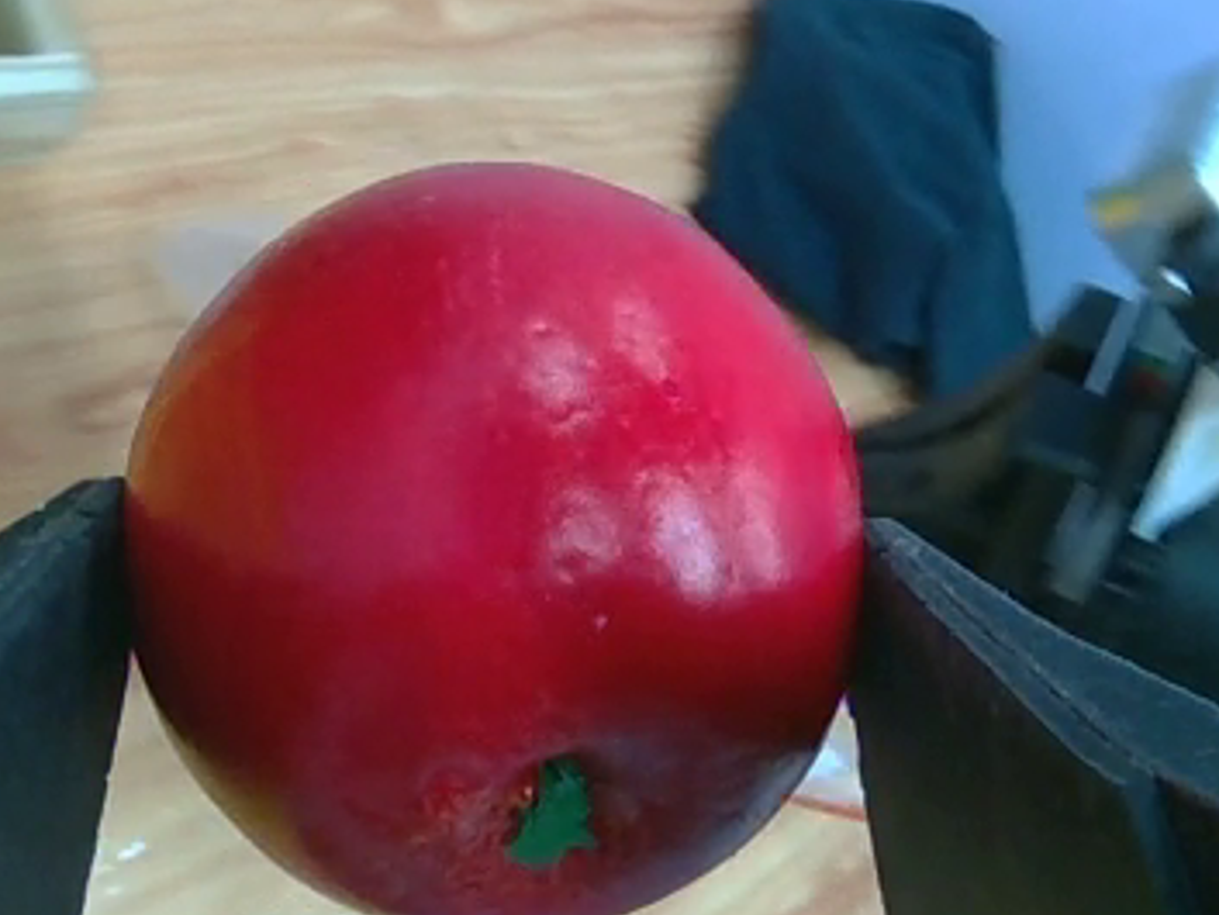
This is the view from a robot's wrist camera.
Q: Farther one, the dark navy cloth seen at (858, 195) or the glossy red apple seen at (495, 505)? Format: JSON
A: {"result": "dark navy cloth"}
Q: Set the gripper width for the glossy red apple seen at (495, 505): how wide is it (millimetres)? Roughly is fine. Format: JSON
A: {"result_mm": 72}
